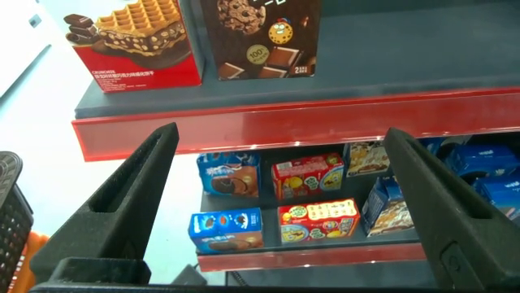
The overall length of the cookie box located at (305,176) works out to 14.4 cm.
distance from the cookie box located at (305,176) to the wafer box located at (131,37) is roughly 40.7 cm
Between the wafer box located at (131,37) and the cookie box located at (305,176), the one more in the foreground is the wafer box.
